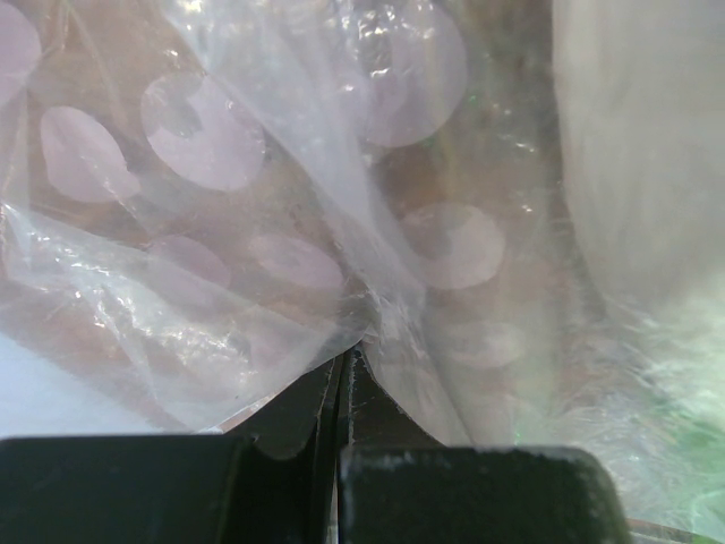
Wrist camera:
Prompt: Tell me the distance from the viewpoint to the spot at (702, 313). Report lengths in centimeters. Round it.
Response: 10

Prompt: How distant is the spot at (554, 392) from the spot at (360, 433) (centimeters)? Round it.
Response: 8

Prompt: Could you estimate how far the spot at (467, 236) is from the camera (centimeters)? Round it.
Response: 11

